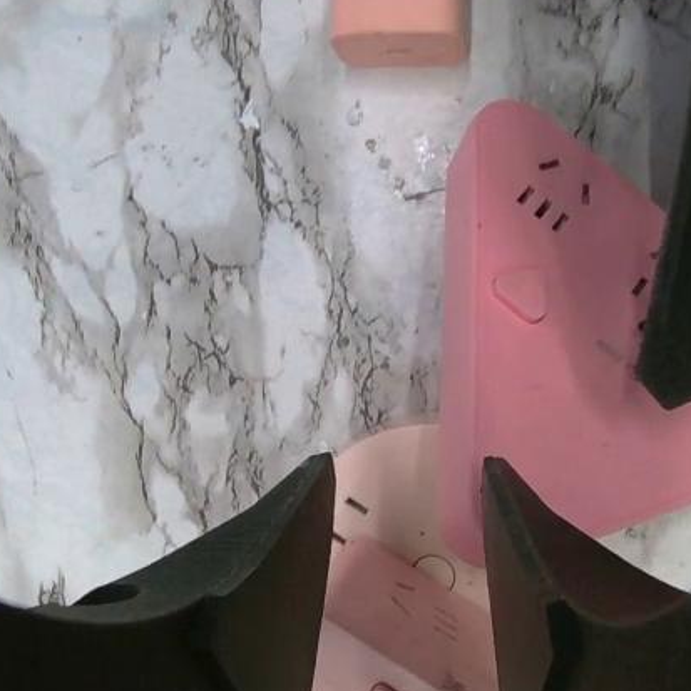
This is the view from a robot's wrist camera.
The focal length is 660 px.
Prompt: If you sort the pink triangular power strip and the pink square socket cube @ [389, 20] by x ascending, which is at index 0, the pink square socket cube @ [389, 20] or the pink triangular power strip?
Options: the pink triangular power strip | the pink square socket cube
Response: the pink square socket cube

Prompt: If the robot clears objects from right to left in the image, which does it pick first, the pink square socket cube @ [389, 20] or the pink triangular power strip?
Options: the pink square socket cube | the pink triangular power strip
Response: the pink triangular power strip

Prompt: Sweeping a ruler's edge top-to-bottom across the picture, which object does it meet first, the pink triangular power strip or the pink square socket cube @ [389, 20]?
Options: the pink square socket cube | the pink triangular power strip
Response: the pink square socket cube

